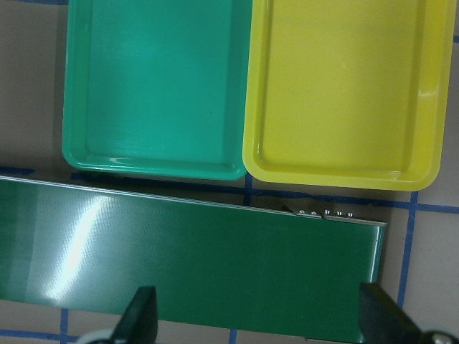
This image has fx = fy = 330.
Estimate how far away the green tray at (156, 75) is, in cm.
43.6
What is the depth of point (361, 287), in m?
0.144
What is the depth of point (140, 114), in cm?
46.2
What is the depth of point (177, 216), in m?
0.402
